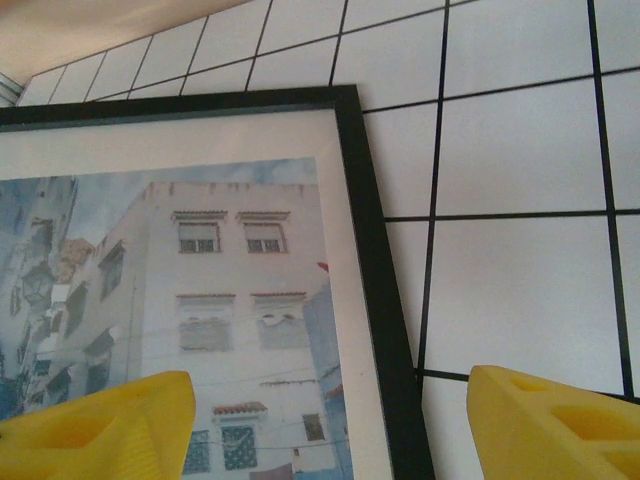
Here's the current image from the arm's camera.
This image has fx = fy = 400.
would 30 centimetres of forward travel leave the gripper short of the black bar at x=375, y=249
no
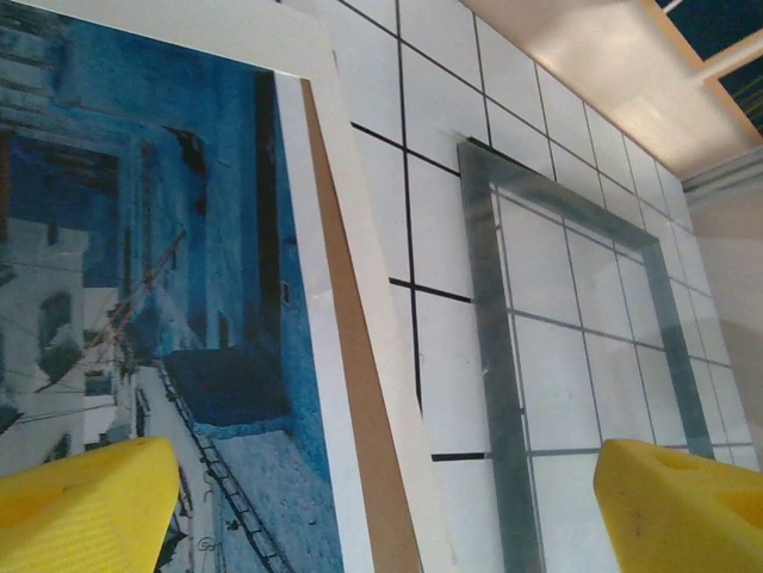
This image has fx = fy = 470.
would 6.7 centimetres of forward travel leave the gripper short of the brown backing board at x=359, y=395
yes
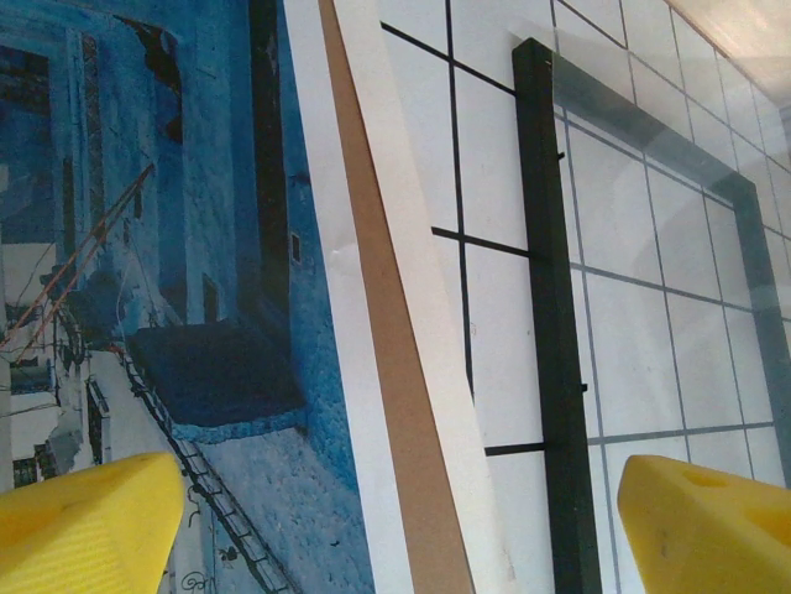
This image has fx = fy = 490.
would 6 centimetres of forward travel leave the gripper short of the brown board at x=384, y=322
yes
